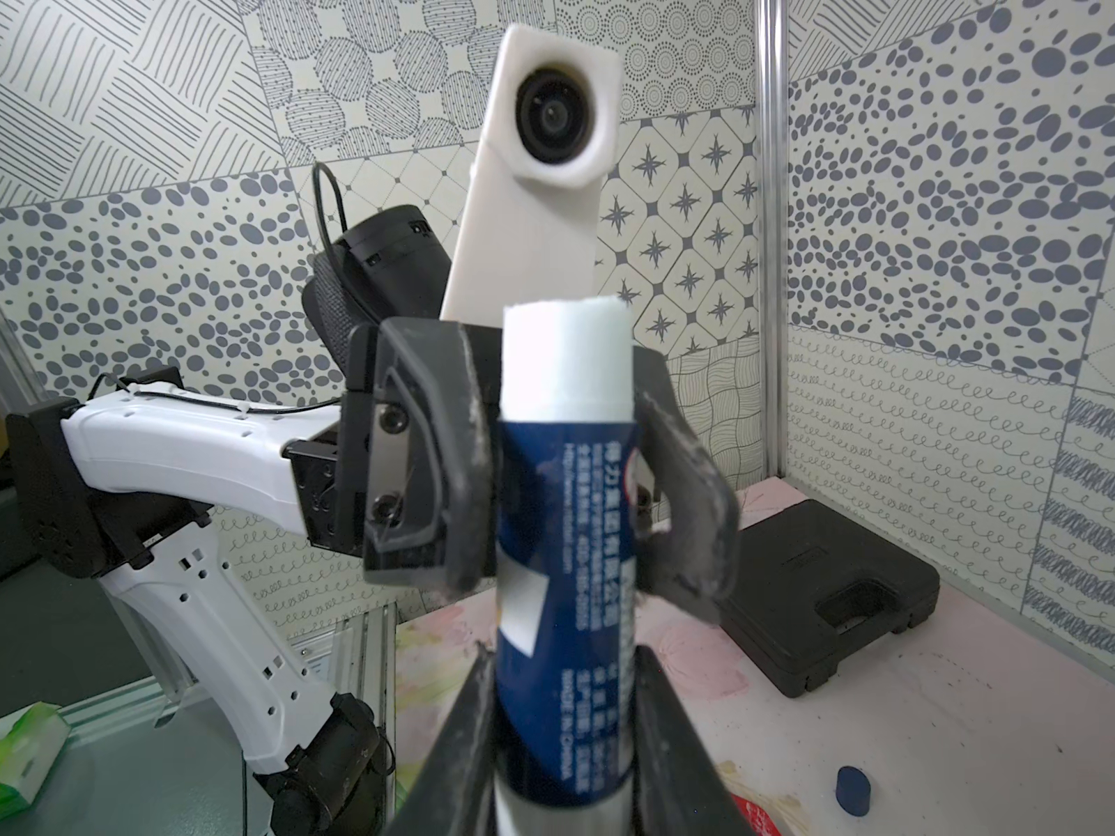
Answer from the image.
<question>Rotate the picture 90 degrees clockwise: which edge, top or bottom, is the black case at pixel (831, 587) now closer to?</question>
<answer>Bottom</answer>
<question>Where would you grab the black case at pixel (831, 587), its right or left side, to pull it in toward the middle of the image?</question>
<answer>Left</answer>
